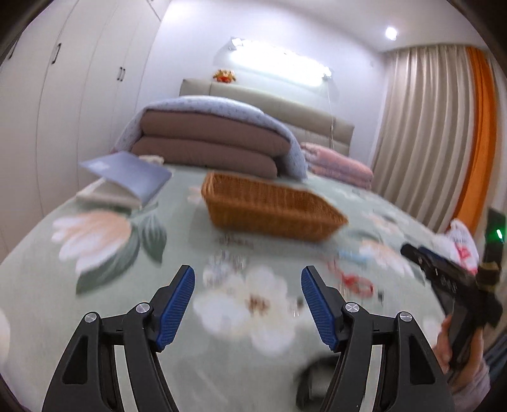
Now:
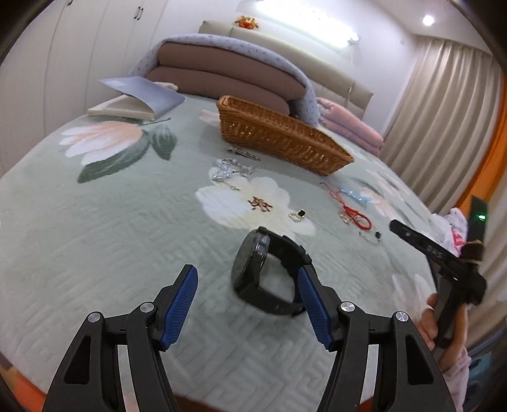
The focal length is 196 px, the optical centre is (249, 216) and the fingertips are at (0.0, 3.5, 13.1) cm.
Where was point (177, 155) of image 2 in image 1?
[169, 257]
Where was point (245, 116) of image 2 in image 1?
[232, 205]
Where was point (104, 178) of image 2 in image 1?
[101, 292]
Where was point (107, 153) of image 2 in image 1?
[99, 258]
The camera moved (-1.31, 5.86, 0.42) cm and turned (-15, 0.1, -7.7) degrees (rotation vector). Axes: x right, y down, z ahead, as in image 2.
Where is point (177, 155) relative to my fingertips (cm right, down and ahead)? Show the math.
Same point in image 1: (169, 257)
Lens distortion: too large to triangulate
Depth: about 24.5 cm
Right of the camera: about -9.8 cm
Down from the camera: about -8.3 cm
From the fingertips = (right, down, depth) - fingertips = (-9.8, -8.3, 24.5) - (0.0, 3.5, 13.1) = (-9.8, -11.8, 11.4) cm
If I closed now, would that point be between the fingertips? no
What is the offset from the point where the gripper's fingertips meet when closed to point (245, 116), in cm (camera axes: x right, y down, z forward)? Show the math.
Same point in image 1: (232, 205)
Lens distortion: too large to triangulate
Depth: about 27.6 cm
Right of the camera: about -0.7 cm
Down from the camera: about -15.6 cm
From the fingertips = (right, down, depth) - fingertips = (-0.7, -15.6, 27.6) - (0.0, 3.5, 13.1) = (-0.7, -19.1, 14.5) cm
If I closed now, would that point be between the fingertips? no
